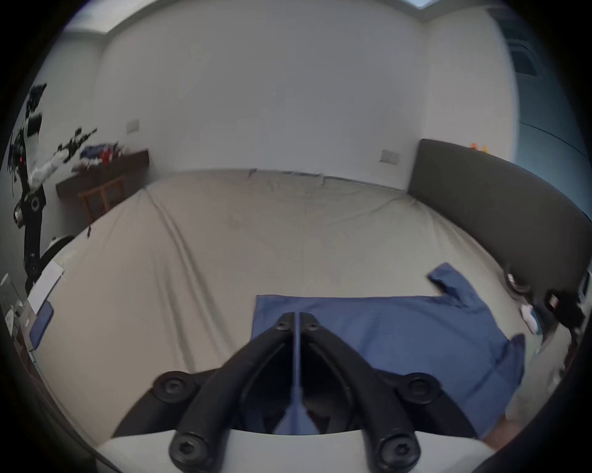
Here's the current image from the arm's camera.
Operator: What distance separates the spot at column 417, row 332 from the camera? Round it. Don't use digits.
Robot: Twenty-six centimetres
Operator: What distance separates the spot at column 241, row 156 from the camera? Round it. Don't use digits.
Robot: One hundred thirteen centimetres
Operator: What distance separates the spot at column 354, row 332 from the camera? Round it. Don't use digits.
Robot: Twenty-six centimetres
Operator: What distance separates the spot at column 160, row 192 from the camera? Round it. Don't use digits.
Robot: Seventy-three centimetres
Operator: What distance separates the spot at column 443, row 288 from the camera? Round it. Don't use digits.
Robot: Thirty-six centimetres
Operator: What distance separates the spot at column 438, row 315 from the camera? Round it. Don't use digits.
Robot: Twenty-nine centimetres
